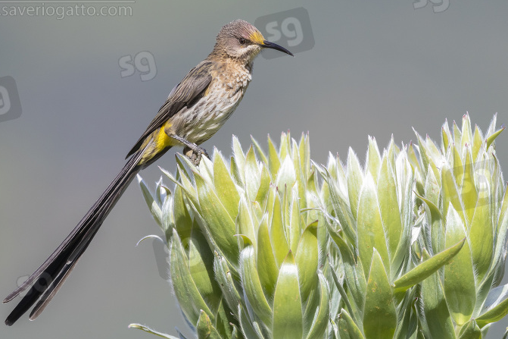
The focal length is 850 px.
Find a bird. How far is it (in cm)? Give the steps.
Position in the image: (157, 138)
Endpoints: (7, 324), (257, 31)
Size in pixels = sqrt((257 - 7)^2 + (324 - 31)^2) = 385 px
Actual size: about 30.0 cm
Depth = focal length * actual size / size in pixels = 850 * 30.0 / 385 = 66.2 cm
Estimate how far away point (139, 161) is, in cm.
64.0
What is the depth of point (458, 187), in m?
0.41
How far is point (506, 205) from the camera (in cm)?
41.2
